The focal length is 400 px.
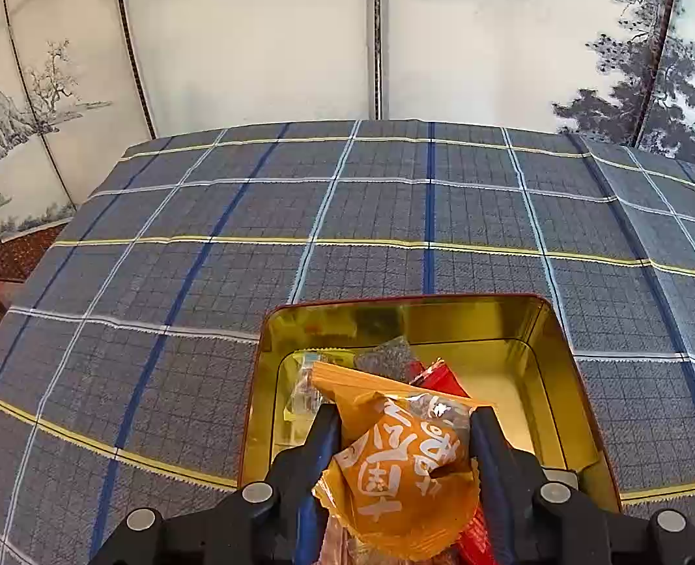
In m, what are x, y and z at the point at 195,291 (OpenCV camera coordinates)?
(-0.128, 0.006, 0.321)

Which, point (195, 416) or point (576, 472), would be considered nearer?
point (576, 472)

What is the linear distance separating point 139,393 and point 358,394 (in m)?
0.215

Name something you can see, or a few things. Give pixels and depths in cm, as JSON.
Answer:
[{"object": "counter", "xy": [346, 211], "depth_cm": 37.8}, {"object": "gold tin", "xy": [548, 328], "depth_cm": 21.6}]

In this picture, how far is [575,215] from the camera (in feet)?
1.162

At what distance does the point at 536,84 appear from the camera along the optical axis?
1.865ft

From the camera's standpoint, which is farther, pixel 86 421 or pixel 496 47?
pixel 496 47

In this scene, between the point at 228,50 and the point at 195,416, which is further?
the point at 228,50

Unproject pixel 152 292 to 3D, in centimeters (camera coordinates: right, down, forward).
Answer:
(-17.3, 0.6, 32.7)

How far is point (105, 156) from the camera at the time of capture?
2.751 feet

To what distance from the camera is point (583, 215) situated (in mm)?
355

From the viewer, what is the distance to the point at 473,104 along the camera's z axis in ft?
2.057

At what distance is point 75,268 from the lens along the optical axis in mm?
372

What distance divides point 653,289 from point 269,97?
26.37 inches

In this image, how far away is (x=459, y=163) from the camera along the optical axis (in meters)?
0.435

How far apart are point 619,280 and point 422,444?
0.950ft

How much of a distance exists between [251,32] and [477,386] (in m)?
0.663

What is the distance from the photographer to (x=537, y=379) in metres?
0.230
